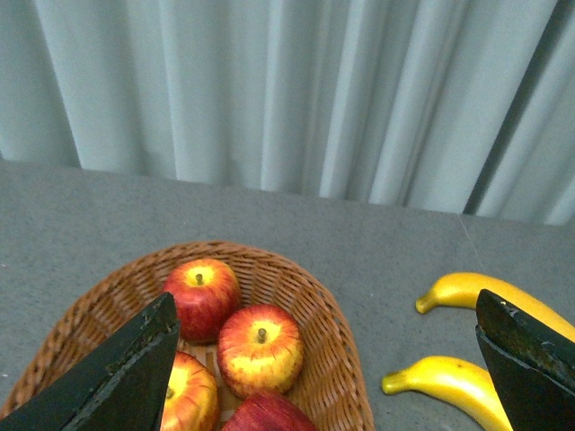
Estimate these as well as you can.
Question: Would the long yellow banana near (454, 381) get closer to the centre if the camera's view shifted right?
Answer: Yes.

Question: Rotate the picture 90 degrees anticlockwise: which edge, bottom or top, is the long yellow banana now closer to?
Answer: Top.

